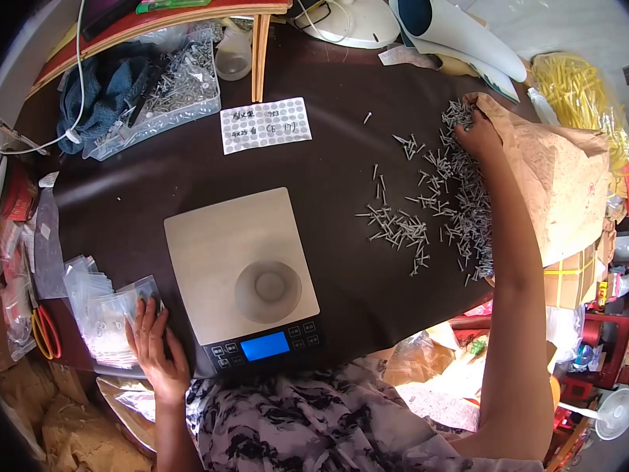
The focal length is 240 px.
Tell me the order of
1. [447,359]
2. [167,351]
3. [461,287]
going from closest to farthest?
[167,351] < [461,287] < [447,359]

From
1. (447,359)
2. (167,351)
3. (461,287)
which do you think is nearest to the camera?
(167,351)

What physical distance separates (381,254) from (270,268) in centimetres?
16.2

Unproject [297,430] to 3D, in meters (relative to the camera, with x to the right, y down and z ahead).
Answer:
(-0.023, 0.221, 0.208)

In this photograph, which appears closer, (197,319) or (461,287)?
(197,319)

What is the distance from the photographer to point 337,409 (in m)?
0.243

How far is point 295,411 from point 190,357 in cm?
16.1

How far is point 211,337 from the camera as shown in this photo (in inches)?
10.03

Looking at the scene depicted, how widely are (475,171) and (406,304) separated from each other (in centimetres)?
27.8

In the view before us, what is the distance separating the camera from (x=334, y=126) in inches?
13.36

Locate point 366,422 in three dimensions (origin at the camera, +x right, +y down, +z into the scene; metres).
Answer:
(0.056, 0.219, 0.217)

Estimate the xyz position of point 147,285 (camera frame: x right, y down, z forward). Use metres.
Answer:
(-0.231, 0.068, 0.271)

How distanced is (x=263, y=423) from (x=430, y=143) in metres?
0.495

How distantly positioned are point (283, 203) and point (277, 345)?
180 millimetres

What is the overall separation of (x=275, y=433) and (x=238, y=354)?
11.4cm

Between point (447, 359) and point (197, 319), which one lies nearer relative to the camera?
point (197, 319)

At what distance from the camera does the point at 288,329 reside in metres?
0.290

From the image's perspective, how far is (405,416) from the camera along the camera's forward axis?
0.190 m

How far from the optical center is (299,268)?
0.278m

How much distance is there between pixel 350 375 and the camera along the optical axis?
37.1cm

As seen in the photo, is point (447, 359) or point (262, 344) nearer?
point (262, 344)

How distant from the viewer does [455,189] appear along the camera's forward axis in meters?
0.380

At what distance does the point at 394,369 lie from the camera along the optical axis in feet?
1.704
